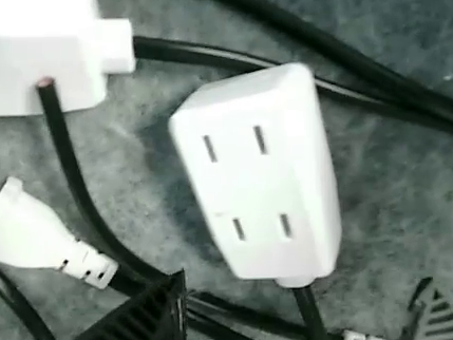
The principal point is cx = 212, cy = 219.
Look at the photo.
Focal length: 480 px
Could you estimate the x, y, z coordinates of the loose white two-prong plug relative to the camera? I'd like them in centimetres, and the axes are x right, y down, z forward.
(-5.2, 0.3, 13.2)

